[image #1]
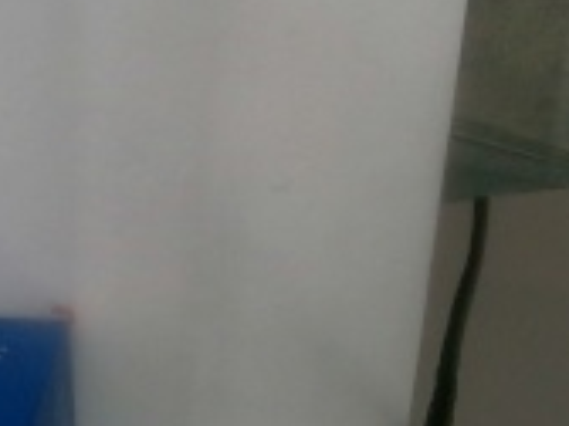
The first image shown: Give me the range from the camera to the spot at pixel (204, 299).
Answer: 29.3 cm.
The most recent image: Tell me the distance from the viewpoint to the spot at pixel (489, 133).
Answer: 39.0 cm.
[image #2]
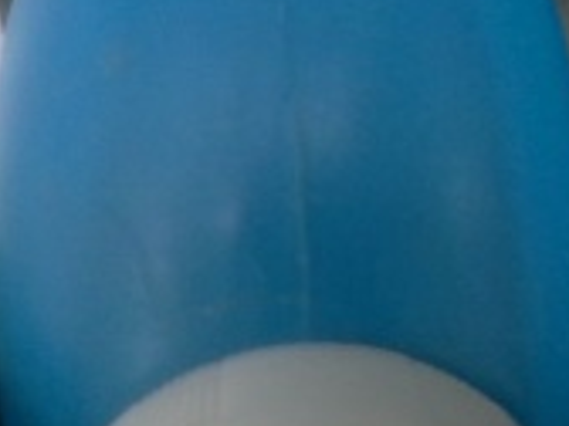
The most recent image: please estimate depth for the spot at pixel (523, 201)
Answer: 7.2 cm.
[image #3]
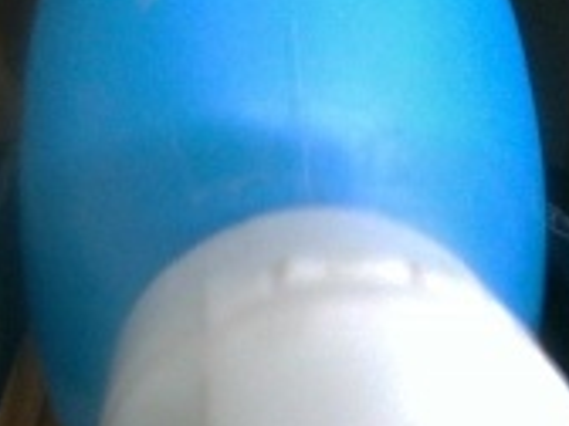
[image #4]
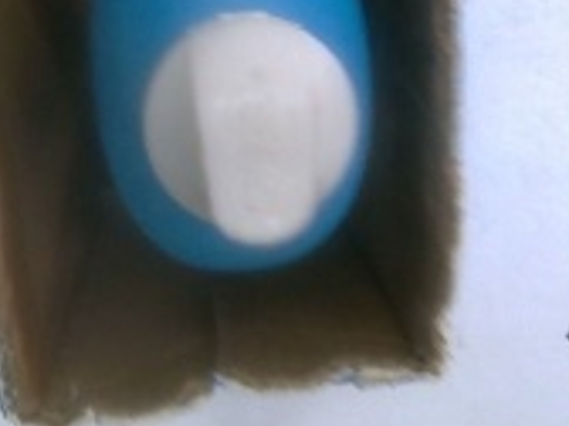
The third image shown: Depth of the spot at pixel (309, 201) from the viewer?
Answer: 7.3 cm.
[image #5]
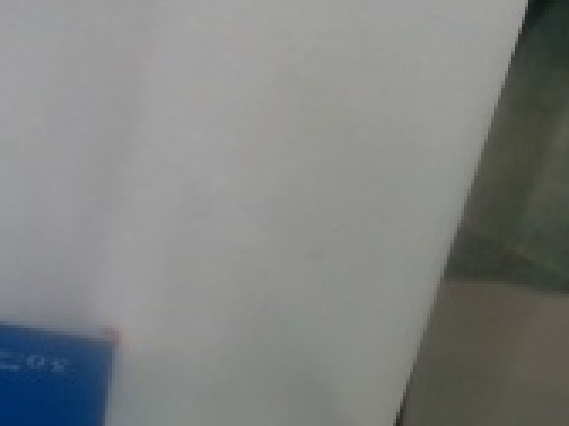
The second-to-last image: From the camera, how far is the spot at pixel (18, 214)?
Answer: 16.1 cm.
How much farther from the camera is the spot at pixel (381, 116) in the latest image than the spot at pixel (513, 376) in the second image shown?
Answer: 25.3 cm.
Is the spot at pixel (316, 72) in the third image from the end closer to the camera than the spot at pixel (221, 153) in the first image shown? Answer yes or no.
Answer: Yes.
